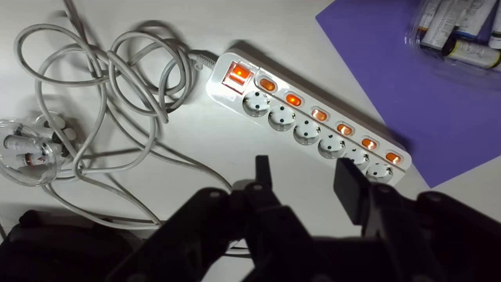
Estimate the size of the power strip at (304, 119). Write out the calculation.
Real span ≈ 31.4 cm
Edge pixels: (214, 67), (402, 177)
Span in the image = sqrt((402 - 214)^2 + (177 - 67)^2) = 218 px
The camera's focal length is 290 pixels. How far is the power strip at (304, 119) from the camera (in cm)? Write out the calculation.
Depth = focal length * real span / span in the image = 290 * 31.4 / 218 = 41.8 cm
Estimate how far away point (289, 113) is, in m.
0.419
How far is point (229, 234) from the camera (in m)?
0.119
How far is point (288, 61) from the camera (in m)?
0.412
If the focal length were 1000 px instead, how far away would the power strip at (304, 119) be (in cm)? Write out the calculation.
Depth = focal length * real span / span in the image = 1000 * 31.4 / 218 = 144.0 cm
